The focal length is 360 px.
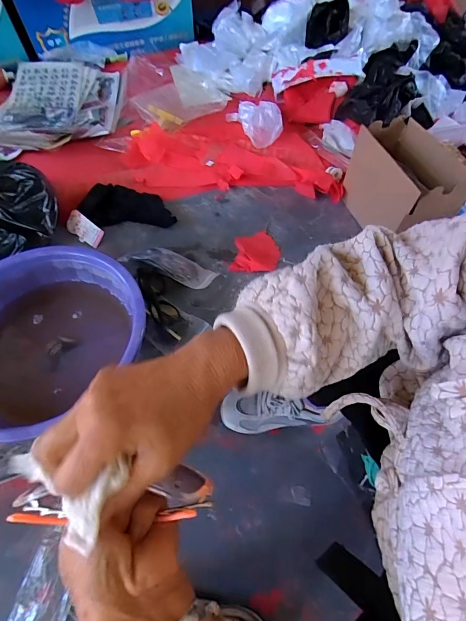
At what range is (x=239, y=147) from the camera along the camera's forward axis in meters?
0.837

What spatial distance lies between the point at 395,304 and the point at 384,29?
1.110 m

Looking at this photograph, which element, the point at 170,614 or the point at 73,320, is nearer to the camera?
the point at 170,614

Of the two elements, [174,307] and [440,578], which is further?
[174,307]

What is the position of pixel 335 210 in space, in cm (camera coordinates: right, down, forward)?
(22.9, -22.5, 76.3)

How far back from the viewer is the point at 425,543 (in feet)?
0.693

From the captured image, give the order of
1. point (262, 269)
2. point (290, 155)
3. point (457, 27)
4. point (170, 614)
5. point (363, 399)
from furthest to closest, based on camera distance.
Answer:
point (457, 27)
point (290, 155)
point (262, 269)
point (363, 399)
point (170, 614)

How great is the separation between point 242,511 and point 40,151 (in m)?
0.862

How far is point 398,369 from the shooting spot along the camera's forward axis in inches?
13.74

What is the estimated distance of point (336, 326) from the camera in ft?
0.904

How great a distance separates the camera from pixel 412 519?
0.226 metres

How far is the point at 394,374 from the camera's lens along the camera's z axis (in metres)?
0.349

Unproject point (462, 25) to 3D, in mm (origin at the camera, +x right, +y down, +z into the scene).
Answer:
(703, -875, 988)

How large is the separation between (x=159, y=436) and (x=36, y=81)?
108.3 cm

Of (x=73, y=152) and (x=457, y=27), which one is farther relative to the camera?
(x=457, y=27)

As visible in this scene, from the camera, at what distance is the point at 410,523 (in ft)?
0.746

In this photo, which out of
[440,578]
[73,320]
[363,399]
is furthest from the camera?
[73,320]

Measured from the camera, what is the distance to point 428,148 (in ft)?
2.258

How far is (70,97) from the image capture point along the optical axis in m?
0.889

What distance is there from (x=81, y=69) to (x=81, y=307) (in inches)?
29.91

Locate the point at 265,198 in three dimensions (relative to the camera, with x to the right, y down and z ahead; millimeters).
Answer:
(74, -252, 772)

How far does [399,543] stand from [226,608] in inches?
17.07
